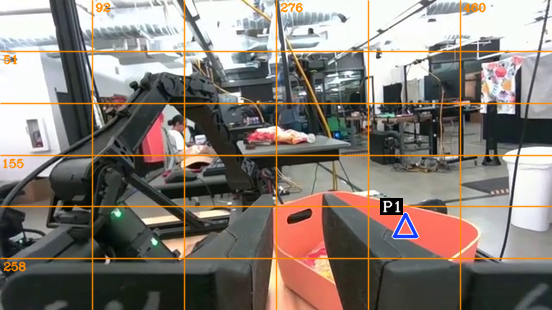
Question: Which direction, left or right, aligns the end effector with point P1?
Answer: right

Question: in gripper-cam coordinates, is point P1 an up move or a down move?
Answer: down

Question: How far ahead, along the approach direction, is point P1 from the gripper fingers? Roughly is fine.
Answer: ~27 centimeters

